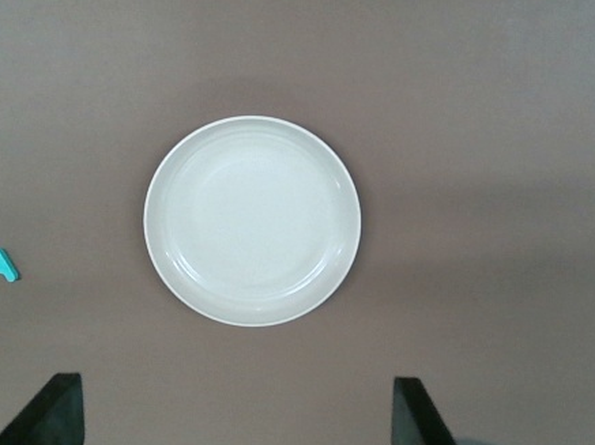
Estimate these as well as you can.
- forward reach from fingertips to the plate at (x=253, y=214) (inches): 13.4
